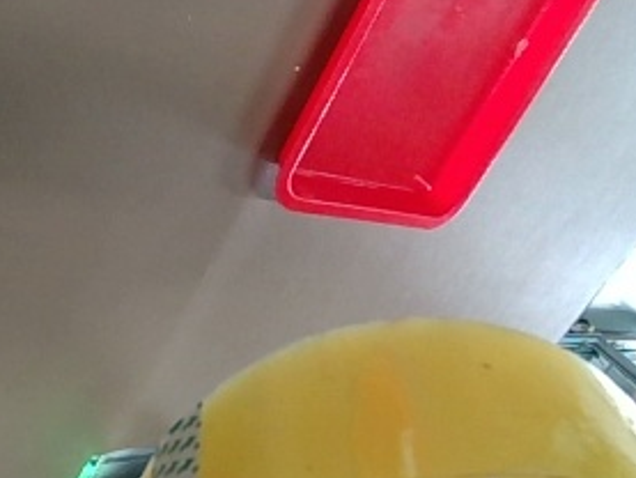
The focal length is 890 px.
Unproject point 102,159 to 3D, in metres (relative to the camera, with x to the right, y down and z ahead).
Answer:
(-0.156, -0.057, 0.641)

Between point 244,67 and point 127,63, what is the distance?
0.338ft

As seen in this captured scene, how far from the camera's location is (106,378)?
2.584 ft

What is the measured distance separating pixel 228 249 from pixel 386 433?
2.216 ft

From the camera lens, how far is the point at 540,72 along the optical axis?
893 mm

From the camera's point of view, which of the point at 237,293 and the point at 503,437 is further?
the point at 237,293

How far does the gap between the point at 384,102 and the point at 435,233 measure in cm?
23.3

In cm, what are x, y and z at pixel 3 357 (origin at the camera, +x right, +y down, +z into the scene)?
(-25.2, 9.4, 68.8)

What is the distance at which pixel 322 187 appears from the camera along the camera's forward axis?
0.803 meters

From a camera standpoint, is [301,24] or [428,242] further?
[428,242]

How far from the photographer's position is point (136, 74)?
619mm

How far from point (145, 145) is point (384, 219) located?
295 mm

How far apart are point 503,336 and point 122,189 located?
55.8 centimetres

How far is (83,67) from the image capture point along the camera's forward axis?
58.9 cm

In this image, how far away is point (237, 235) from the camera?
0.790 m

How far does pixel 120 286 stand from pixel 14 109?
204 mm

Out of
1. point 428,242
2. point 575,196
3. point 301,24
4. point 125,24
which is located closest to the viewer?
point 125,24

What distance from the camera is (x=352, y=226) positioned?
35.12 inches

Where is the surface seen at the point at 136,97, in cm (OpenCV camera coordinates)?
(-12.8, -9.8, 63.1)

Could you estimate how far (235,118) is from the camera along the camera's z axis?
705 millimetres

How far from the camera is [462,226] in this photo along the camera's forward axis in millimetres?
1027

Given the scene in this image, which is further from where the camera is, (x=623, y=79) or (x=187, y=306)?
(x=623, y=79)

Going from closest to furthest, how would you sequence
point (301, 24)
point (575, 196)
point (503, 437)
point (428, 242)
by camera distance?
point (503, 437)
point (301, 24)
point (428, 242)
point (575, 196)
